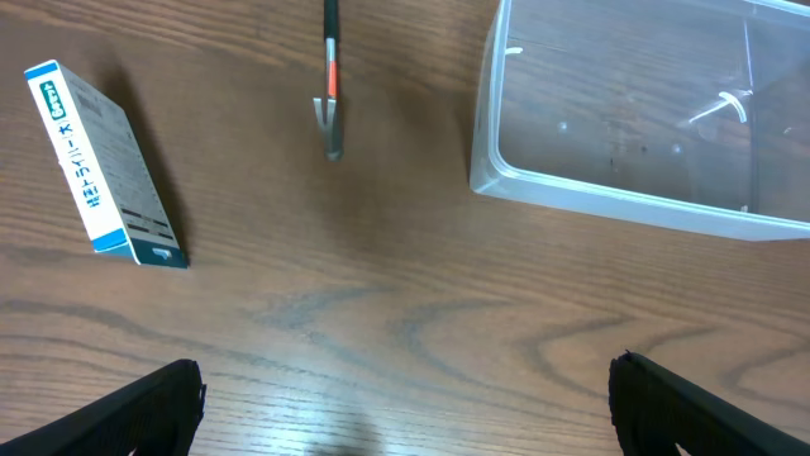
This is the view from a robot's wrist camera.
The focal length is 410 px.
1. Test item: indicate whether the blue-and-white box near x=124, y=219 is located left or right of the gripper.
Left.
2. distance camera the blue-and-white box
Approx. 262mm.
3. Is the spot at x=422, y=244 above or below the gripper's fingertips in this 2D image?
Above.
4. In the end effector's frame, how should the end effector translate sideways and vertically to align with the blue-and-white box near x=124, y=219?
Left 182mm, down 38mm.
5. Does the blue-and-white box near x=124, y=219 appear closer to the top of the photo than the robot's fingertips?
Yes.
